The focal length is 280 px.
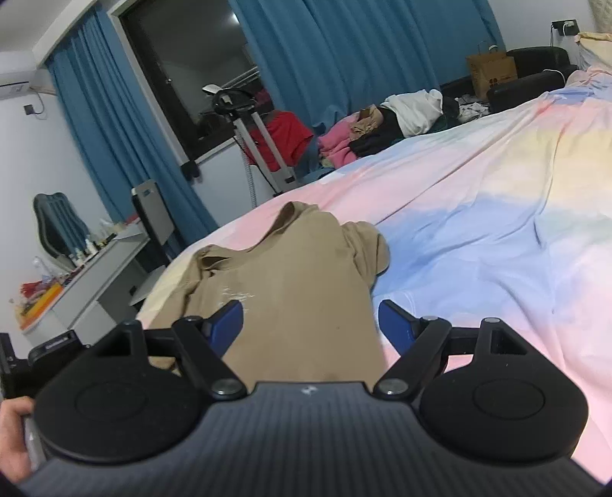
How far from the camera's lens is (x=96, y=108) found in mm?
1413

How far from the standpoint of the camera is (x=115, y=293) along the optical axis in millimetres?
1525

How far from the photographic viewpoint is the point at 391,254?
37.6 centimetres

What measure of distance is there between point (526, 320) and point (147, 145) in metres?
1.960

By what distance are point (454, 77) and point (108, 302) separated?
255.9 cm

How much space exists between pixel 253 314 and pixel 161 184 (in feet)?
5.352

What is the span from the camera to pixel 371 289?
1.108 ft

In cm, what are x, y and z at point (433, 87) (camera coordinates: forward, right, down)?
(141.2, 73.5, -89.1)

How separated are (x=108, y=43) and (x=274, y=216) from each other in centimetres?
192.1

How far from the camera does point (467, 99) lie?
1298mm

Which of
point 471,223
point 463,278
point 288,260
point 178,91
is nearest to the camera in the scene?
point 463,278

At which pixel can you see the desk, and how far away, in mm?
(96, 275), 1120 mm

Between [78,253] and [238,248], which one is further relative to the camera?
[78,253]

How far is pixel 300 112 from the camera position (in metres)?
1.513

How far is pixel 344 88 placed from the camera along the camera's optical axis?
146.3 cm

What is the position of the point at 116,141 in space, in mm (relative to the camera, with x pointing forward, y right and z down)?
(1549, -1337, -657)

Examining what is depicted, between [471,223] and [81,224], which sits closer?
[471,223]

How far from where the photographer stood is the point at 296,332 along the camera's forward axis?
1.048 feet
